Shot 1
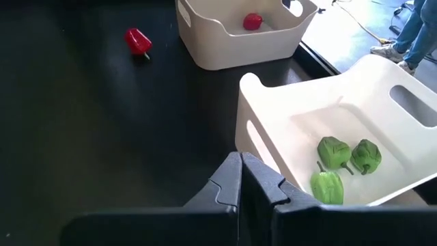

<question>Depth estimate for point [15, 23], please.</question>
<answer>342 mm</answer>
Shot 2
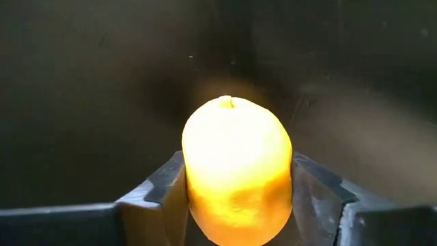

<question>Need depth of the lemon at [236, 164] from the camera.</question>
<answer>84 mm</answer>
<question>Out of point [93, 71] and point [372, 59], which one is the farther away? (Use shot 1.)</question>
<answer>point [93, 71]</answer>
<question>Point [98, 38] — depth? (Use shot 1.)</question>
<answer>345 mm</answer>
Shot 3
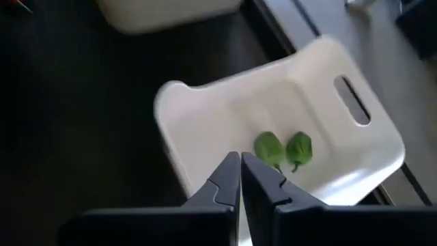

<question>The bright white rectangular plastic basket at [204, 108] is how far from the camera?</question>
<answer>229 mm</answer>
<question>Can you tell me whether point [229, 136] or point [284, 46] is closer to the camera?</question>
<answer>point [229, 136]</answer>
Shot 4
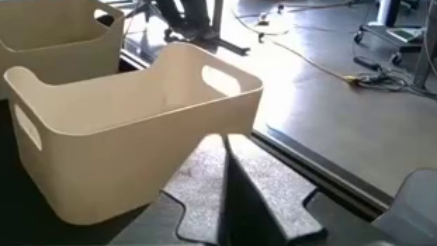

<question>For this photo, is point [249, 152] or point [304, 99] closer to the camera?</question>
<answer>point [249, 152]</answer>
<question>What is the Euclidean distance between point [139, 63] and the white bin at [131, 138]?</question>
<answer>294 mm</answer>
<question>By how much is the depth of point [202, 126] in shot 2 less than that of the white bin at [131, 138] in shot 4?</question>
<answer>218 mm</answer>
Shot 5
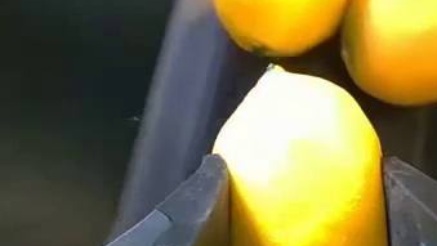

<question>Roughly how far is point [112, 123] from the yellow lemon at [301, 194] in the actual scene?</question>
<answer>114 mm</answer>
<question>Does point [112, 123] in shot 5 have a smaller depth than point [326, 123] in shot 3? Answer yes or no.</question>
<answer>yes</answer>
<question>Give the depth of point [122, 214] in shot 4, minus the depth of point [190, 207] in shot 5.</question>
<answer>271 mm</answer>
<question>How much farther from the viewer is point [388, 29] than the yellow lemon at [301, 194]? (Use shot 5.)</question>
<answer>35 mm</answer>
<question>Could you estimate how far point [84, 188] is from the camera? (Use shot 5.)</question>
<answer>181 mm</answer>
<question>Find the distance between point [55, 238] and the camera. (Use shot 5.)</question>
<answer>180 mm</answer>
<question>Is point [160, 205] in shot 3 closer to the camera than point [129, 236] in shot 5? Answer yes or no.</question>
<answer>no</answer>
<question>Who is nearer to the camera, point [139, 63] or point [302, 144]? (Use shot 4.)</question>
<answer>point [139, 63]</answer>
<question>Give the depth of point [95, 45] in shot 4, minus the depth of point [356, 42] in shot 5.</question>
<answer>398 mm</answer>
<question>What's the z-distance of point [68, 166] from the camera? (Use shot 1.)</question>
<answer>209 mm</answer>
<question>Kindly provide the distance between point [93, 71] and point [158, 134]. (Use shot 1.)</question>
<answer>141 mm</answer>
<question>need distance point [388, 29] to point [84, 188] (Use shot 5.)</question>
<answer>134 mm</answer>
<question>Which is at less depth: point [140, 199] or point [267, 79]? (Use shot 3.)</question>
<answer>point [140, 199]</answer>
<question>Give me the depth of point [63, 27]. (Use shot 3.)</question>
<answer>217 mm</answer>
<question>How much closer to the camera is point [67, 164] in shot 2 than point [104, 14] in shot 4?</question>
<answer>480 mm</answer>
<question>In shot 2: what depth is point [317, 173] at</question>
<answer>79 mm</answer>
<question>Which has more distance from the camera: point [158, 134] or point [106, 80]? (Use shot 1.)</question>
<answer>point [106, 80]</answer>
